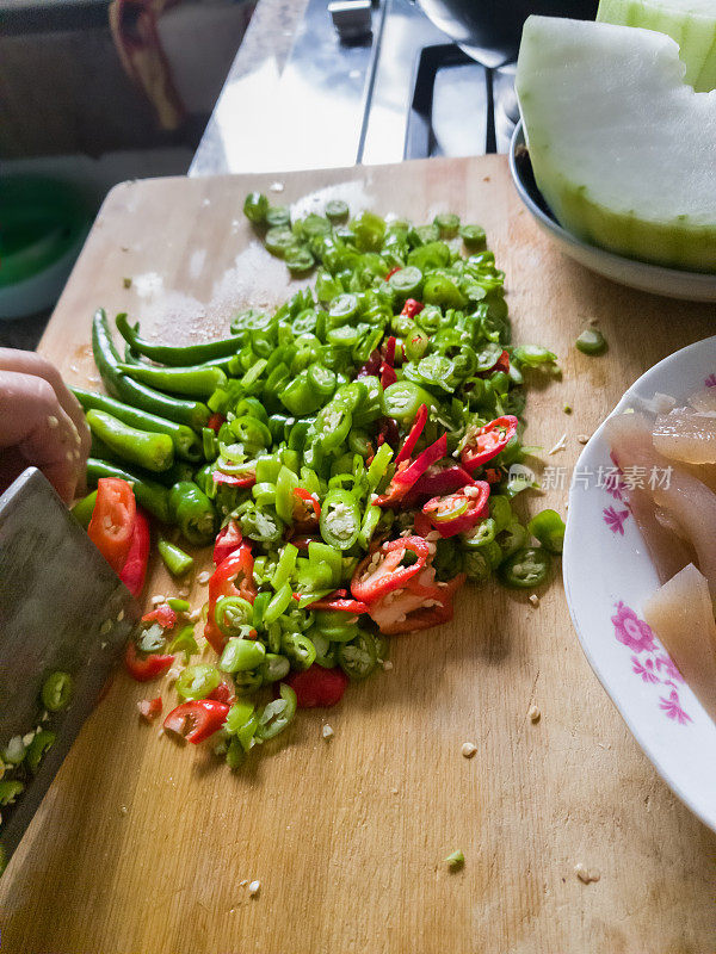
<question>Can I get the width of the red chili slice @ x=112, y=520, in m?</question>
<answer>Probably around 0.016 meters.</answer>
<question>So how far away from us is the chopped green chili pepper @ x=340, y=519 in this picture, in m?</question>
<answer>Roughly 0.383 meters from the viewpoint.</answer>
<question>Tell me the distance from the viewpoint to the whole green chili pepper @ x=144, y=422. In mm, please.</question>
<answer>The camera is 438 millimeters from the whole green chili pepper @ x=144, y=422.</answer>
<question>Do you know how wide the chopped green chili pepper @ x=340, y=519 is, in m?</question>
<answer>roughly 0.015 meters</answer>
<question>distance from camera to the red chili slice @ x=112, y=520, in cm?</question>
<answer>I'd say 40.5 centimeters.</answer>
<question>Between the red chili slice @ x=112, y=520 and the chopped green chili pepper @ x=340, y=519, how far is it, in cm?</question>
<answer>It comes to 8.8 centimeters.</answer>
